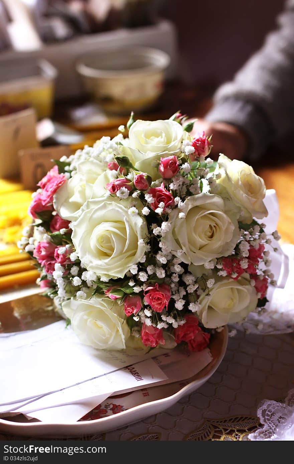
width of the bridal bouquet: 22.9 centimetres
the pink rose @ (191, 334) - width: 3.0 centimetres
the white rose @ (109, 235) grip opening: 7.0 centimetres
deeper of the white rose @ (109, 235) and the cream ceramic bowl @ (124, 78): The cream ceramic bowl
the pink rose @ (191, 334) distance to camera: 66.2 centimetres
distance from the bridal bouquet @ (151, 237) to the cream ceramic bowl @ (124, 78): 57.5 centimetres
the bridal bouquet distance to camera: 63.3 centimetres
